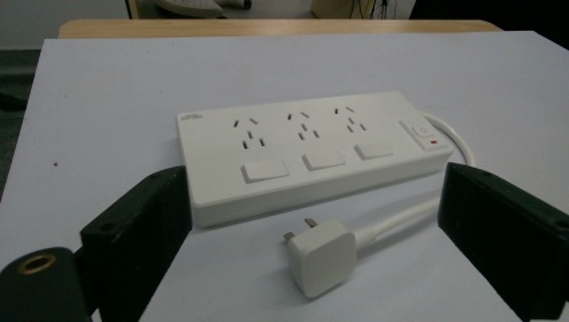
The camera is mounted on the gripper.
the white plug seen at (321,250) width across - 40 millimetres.
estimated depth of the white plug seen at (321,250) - 150 millimetres.
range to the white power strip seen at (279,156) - 204 millimetres.
